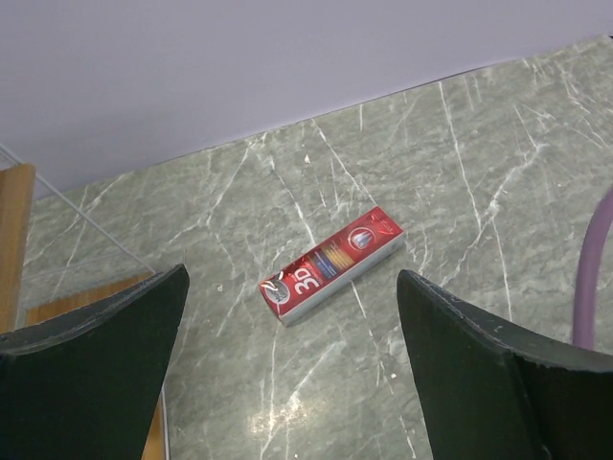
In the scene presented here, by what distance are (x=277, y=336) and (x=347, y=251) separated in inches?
5.63

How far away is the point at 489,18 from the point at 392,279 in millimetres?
459

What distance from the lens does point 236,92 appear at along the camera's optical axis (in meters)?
0.601

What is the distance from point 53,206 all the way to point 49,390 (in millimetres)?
703

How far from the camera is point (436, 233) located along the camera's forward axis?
52.8 centimetres

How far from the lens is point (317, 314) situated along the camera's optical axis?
1.614ft

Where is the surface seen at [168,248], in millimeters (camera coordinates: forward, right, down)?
(574, -210, 25)

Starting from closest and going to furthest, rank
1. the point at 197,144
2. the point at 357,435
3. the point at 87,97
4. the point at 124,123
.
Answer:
the point at 357,435
the point at 87,97
the point at 124,123
the point at 197,144

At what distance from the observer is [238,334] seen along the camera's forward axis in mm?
493

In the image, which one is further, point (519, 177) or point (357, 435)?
point (519, 177)

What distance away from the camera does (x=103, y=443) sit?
0.090 metres

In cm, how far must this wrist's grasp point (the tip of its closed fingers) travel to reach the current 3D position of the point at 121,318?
6.7

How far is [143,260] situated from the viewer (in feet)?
1.867

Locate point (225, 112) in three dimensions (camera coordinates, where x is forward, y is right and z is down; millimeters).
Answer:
(629, -134, -201)

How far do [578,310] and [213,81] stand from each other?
591 millimetres

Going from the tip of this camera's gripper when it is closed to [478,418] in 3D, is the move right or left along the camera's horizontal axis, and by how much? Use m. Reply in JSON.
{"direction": "right", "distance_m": 0.043}

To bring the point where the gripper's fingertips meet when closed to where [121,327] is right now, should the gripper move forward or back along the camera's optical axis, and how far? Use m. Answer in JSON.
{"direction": "back", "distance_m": 0.052}

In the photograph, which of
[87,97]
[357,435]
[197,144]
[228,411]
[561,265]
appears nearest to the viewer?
[357,435]

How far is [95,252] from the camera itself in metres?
0.588

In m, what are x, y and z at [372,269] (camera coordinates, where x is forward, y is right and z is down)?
(0.514, 0.091, 0.051)

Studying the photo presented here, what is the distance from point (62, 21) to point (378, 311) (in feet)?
1.750

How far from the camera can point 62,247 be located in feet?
1.976

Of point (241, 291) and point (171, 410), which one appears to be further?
point (241, 291)

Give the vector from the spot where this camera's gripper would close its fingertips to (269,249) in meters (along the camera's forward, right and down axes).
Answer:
(0.401, -0.046, 0.008)

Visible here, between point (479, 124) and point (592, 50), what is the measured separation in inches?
10.84

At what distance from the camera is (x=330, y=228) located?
0.554 m
